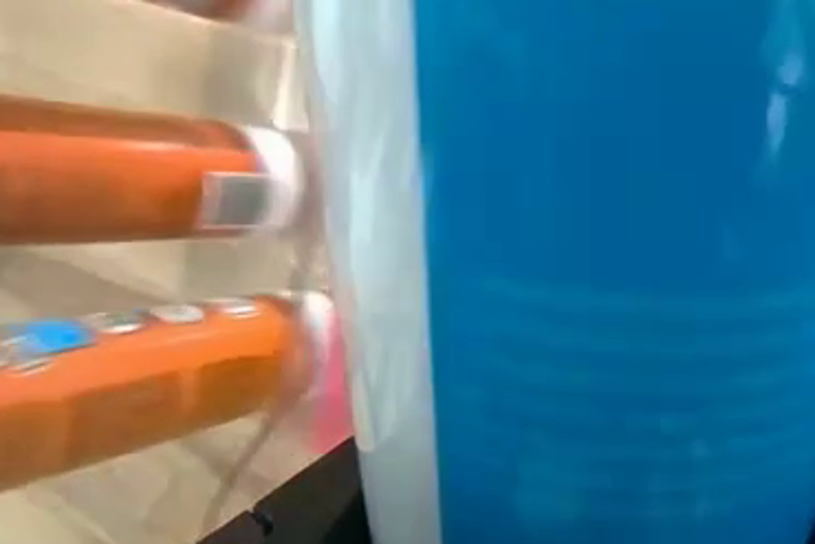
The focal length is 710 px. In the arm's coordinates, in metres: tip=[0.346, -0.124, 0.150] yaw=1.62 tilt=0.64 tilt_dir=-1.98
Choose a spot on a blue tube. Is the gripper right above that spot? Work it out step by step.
Blue tube: pixel (661, 256)
Spot straight below the gripper: (780, 342)
Gap right in the image ~ 0.031 m (as if seen from straight overhead; perspective puts the point's pixel left of the landing spot)
Gap up in the image ~ 0.028 m
Image right, in the arm's axes = (cos(yaw), sin(yaw)) = (cos(1.62), sin(1.62)) = (-0.049, 0.999)
Image up, in the arm's axes = (-sin(yaw), cos(yaw)) = (-0.999, -0.049)
Move = gap right * image right + gap up * image up = 0.031 * (-0.049, 0.999) + 0.028 * (-0.999, -0.049) = (-0.029, 0.030) m
Target = tip + move = (0.346, -0.124) + (-0.029, 0.030) = (0.317, -0.094) m
Length of the move = sqrt((-0.029)**2 + 0.030**2) = 0.042 m
Lined up (within 0.02 m)? 0.042 >= 0.02, so no
